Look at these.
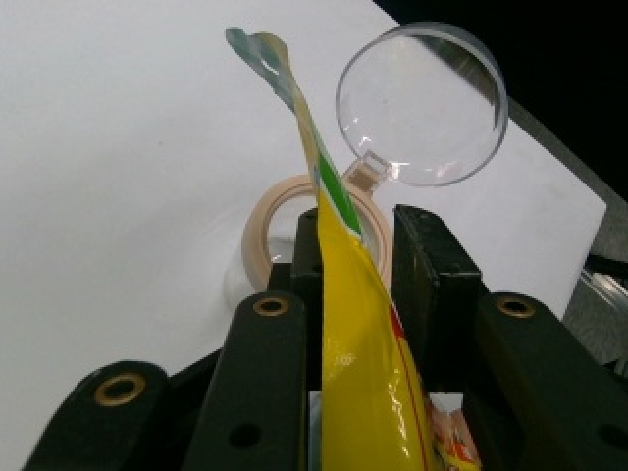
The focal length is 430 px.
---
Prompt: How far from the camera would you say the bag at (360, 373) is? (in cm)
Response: Approx. 7 centimeters.

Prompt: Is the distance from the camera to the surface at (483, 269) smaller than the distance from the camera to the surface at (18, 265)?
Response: Nope.

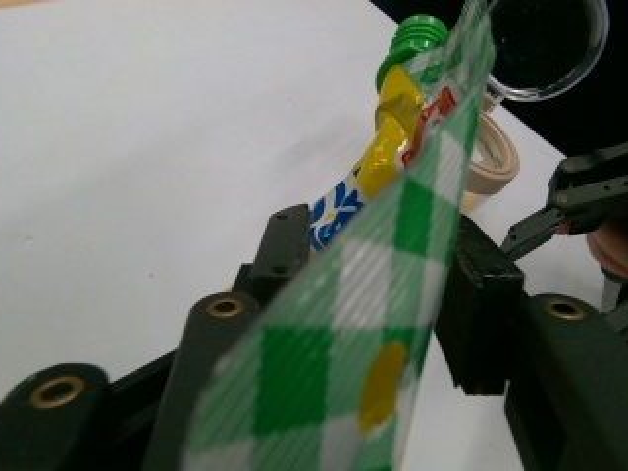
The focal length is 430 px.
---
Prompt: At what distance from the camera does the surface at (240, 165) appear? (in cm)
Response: Approx. 31 centimeters.

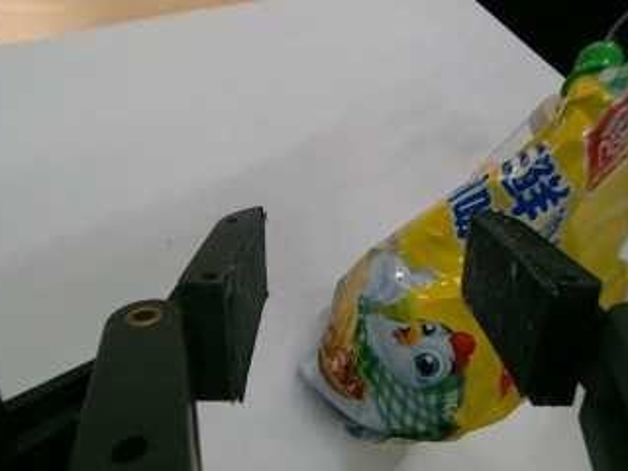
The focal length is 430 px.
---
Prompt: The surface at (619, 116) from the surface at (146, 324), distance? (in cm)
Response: Approx. 16 centimeters.

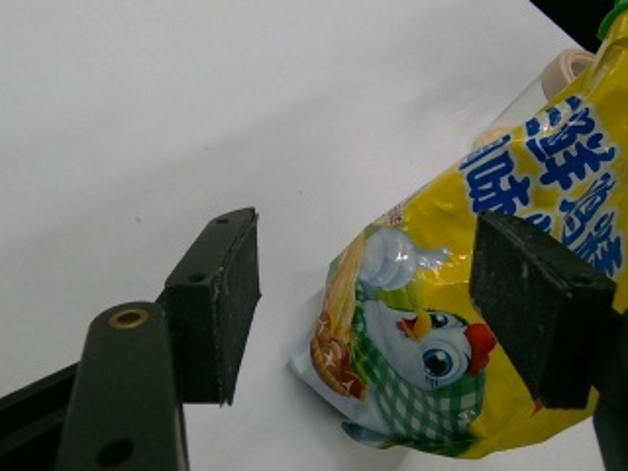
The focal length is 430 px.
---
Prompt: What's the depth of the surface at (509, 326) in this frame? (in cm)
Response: Approx. 9 centimeters.

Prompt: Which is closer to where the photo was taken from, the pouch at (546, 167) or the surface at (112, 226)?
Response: The pouch at (546, 167).

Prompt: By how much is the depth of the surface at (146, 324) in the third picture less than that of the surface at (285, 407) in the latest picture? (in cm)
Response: 13 centimeters.

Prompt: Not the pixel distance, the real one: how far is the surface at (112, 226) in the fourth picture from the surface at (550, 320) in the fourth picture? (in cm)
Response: Approx. 20 centimeters.

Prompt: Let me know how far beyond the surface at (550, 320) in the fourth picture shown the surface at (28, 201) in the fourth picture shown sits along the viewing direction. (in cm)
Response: Approx. 13 centimeters.

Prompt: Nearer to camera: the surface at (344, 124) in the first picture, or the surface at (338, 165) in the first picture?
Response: The surface at (344, 124) in the first picture.

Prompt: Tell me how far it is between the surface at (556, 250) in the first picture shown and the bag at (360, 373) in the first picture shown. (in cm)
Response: Approx. 39 centimeters.

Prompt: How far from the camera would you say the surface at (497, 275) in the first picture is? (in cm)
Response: Approx. 36 centimeters.

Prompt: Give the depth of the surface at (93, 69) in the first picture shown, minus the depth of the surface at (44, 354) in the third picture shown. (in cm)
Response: 12 centimeters.

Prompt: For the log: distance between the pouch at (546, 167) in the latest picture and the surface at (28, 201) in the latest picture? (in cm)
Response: Approx. 22 centimeters.

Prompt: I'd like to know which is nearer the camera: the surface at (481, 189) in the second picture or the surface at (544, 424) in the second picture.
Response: The surface at (544, 424) in the second picture.

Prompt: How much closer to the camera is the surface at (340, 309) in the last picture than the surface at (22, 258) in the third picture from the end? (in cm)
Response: 3 centimeters.

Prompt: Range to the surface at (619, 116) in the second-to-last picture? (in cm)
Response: Approx. 14 centimeters.

